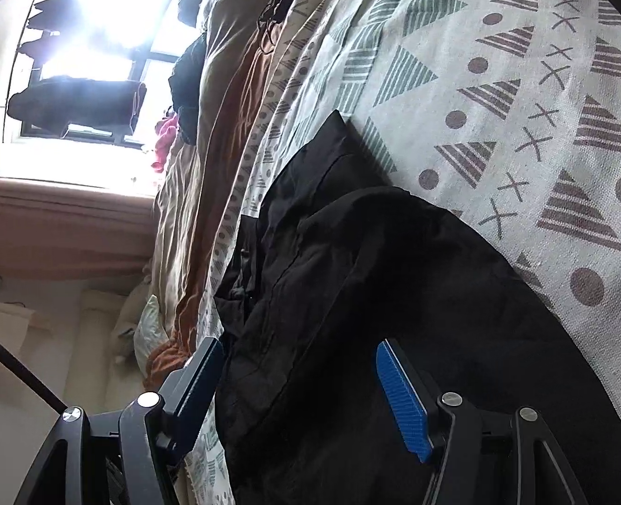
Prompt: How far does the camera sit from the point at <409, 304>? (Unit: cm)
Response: 19 cm

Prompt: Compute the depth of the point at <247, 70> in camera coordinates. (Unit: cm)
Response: 67 cm

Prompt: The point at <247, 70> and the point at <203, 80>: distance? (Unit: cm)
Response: 17 cm

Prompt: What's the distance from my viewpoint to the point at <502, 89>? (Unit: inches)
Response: 6 in

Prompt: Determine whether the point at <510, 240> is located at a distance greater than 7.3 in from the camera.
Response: Nope

